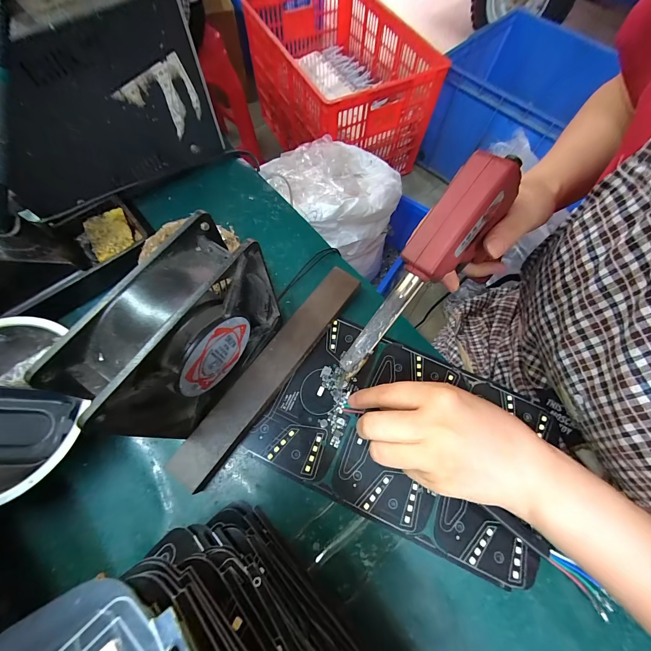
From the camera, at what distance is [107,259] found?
26.0cm

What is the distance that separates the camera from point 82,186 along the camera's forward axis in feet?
0.889

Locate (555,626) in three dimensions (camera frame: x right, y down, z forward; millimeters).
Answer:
(153, 201, 200)

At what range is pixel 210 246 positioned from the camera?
173 mm

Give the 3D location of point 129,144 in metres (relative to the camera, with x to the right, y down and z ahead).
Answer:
(-0.174, -0.161, 0.266)

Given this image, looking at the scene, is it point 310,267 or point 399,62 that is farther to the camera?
point 399,62

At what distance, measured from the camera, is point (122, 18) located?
204 mm

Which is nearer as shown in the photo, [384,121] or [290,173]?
[290,173]

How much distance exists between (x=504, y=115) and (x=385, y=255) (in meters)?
0.601

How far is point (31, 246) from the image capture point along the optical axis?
0.227 m

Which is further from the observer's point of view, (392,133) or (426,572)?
(392,133)

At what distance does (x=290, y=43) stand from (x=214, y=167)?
1.434m

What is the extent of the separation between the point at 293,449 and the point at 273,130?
5.057ft

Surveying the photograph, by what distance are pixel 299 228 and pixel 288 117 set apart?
1063 millimetres

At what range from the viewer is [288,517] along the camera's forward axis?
21.9 cm

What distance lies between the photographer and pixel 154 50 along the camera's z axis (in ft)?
0.752

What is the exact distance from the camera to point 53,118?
221 millimetres

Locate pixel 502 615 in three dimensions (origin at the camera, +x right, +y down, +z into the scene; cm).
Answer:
(11.9, 19.5, 20.2)

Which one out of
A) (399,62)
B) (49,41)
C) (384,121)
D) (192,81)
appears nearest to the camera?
(49,41)

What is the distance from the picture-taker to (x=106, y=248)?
265 mm

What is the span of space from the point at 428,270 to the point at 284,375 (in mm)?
133

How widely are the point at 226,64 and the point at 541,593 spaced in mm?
1332

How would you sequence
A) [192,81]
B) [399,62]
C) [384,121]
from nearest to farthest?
1. [192,81]
2. [384,121]
3. [399,62]
